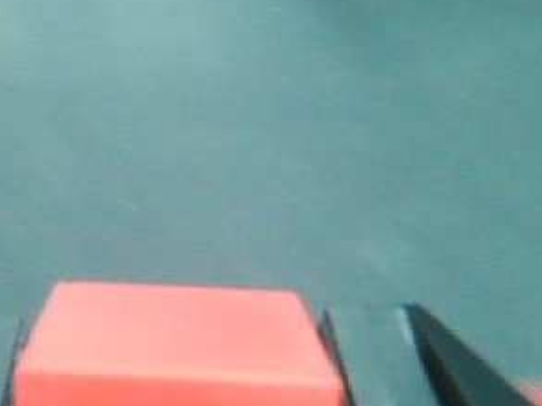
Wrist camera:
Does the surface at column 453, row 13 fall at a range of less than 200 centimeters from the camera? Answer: yes
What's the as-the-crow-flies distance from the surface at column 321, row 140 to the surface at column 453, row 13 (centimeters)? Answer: 19.0 centimeters
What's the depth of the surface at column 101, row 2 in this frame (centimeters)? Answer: 66.7 centimeters
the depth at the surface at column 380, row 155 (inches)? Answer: 21.0 inches
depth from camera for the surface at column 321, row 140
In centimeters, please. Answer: 54.5 centimeters
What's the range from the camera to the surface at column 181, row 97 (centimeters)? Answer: 56.8 centimeters
